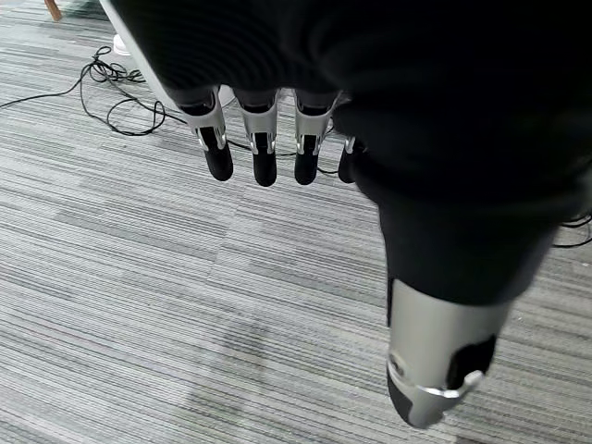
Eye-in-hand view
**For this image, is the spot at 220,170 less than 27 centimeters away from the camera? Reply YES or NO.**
YES

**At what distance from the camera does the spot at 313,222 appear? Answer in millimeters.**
Approximately 756 millimeters

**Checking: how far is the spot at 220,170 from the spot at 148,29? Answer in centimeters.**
Approximately 10.3 centimeters

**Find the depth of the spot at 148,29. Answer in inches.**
Approximately 2.4 inches

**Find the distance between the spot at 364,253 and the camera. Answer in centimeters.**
Approximately 71.6 centimeters

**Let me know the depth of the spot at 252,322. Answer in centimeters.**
Approximately 62.8 centimeters

